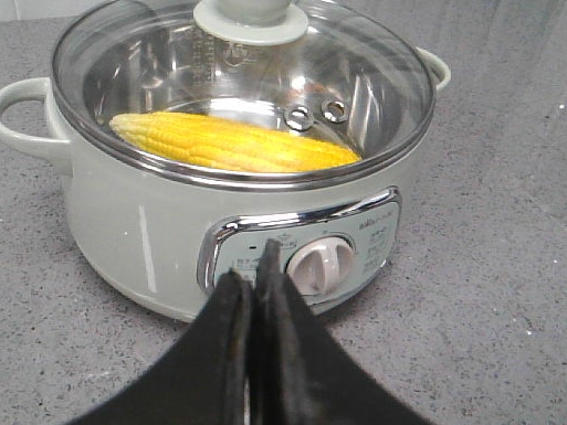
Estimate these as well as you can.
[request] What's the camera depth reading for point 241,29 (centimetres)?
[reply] It's 30.8 centimetres away.
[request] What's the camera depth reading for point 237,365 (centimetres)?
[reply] It's 8.9 centimetres away.
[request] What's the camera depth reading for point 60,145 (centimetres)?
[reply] It's 29.2 centimetres away.
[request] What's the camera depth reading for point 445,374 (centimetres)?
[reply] It's 35.5 centimetres away.
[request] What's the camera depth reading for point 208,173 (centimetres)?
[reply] It's 25.9 centimetres away.
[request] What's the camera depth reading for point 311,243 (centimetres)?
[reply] It's 28.7 centimetres away.
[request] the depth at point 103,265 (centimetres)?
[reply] 32.8 centimetres.
